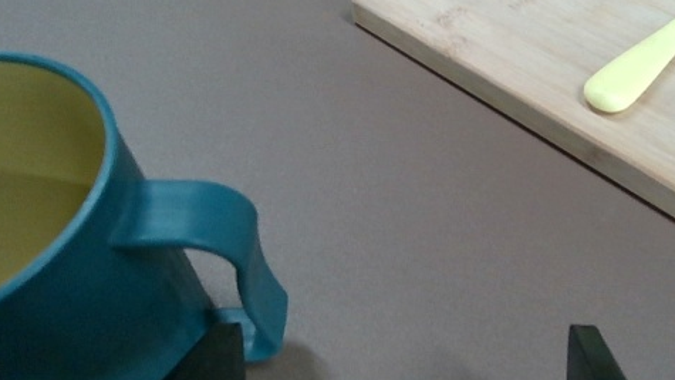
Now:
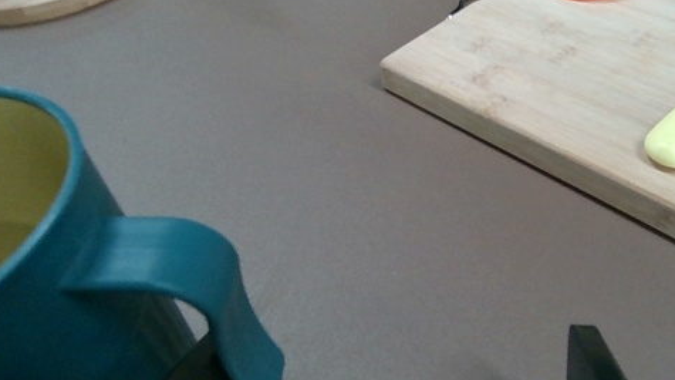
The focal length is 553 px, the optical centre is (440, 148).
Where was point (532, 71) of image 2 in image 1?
[492, 16]
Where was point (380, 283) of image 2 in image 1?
[342, 198]
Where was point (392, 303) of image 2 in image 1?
[352, 216]
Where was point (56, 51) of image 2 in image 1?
out of view
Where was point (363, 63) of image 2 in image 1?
out of view
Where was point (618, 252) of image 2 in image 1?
[551, 182]
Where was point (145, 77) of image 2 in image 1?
out of view
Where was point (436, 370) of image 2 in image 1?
[387, 271]
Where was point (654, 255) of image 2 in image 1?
[582, 186]
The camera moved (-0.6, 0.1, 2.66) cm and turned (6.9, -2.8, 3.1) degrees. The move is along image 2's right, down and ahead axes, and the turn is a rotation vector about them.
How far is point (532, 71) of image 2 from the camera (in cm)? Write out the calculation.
Same point in image 1: (492, 16)
Lens distortion: small
With the camera's turn undone = (492, 16) rotated by (-6.9, 2.8, -3.1) degrees = (513, 81)
Shift in x = 513 - 532 = -19 px
Pixels from centre = 513 - 440 = 73 px
Depth = (focal length * move right - pixels from centre * move ahead) / shift = (553 * (-0.6) - 73 * 2.66) / (-19) = (-331.8 - 194.18) / (-19) = -525.98 / (-19) = 27.7 cm
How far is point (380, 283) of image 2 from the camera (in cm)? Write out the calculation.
Same point in image 1: (342, 198)
Lens distortion: small
With the camera's turn undone = (342, 198) rotated by (-6.9, 2.8, -3.1) degrees = (373, 270)
Shift in y = 270 - 283 = -13 px
Pixels from centre = 270 - 148 = 122 px
Depth = (focal length * move down - pixels from centre * move ahead) / shift = (553 * 0.1 - 122 * 2.66) / (-13) = (55.3 - 324.52) / (-13) = -269.22 / (-13) = 20.7 cm
